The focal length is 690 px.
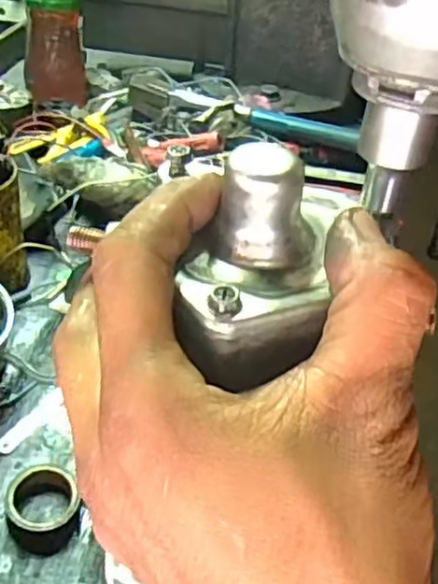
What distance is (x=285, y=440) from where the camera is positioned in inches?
6.54

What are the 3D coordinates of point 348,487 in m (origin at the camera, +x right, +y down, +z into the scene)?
(0.030, 0.046, 0.166)

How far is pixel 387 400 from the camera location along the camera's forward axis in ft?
0.572

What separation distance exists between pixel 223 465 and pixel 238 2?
81.1 cm

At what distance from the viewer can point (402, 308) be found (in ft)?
0.575

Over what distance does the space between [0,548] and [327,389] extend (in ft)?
1.130

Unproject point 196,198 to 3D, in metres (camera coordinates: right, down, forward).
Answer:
(-0.007, -0.028, 0.202)

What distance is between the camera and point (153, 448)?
0.166 m

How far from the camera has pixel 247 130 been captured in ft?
2.661

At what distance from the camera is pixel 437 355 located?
5.937 ft

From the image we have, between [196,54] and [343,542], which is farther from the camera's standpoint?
[196,54]

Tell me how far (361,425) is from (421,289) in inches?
1.48

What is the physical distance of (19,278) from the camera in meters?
0.601

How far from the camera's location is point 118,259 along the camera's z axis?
180 mm

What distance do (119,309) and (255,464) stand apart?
0.051 m

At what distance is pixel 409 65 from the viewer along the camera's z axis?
6.77 inches

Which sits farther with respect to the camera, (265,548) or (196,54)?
(196,54)

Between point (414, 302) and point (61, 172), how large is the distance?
0.542 meters

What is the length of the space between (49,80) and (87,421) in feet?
2.614

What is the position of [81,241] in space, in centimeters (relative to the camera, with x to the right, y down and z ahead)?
(-4.8, -1.8, 23.6)
